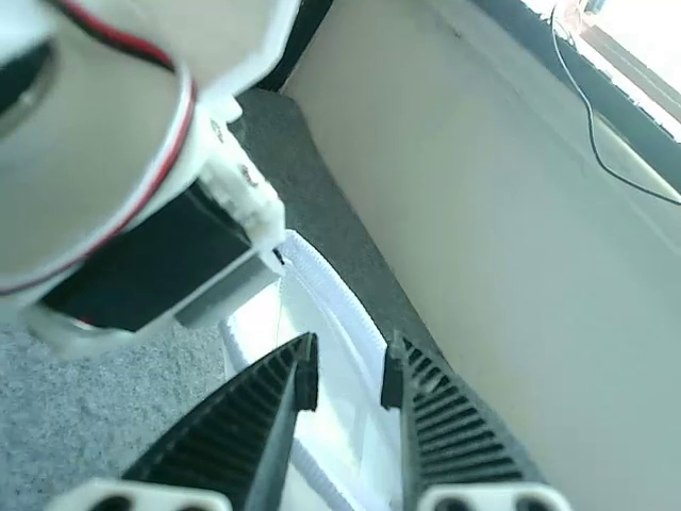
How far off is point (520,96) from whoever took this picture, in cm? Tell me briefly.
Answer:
44.1 centimeters from the camera.
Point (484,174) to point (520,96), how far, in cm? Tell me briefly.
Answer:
Close to 7.9 centimeters.
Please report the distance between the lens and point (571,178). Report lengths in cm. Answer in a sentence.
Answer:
Point (571,178) sits about 42.0 centimeters away.
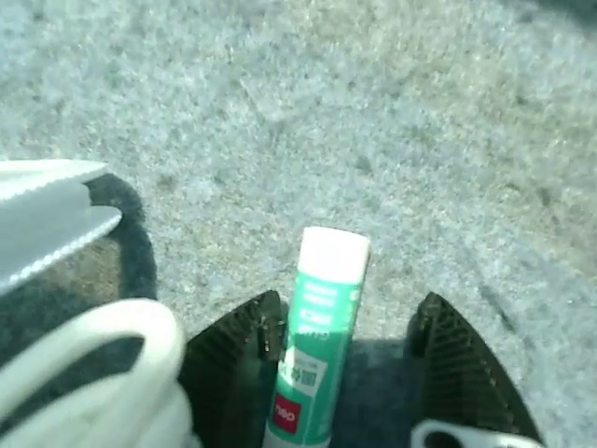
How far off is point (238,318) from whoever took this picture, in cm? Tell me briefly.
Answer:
10.9 centimeters from the camera.
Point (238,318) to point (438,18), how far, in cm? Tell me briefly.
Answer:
Close to 10.6 centimeters.
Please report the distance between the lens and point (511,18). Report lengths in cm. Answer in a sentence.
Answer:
Point (511,18) sits about 12.6 centimeters away.
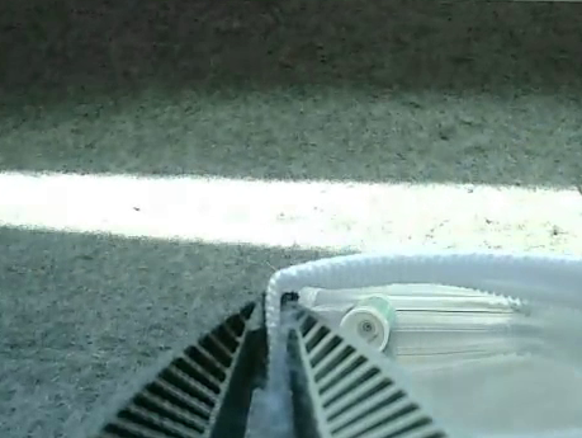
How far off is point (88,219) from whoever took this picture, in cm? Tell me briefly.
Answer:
29.9 centimeters from the camera.
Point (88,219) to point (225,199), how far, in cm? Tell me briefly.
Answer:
Close to 7.1 centimeters.
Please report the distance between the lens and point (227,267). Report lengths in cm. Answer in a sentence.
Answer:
Point (227,267) sits about 28.7 centimeters away.
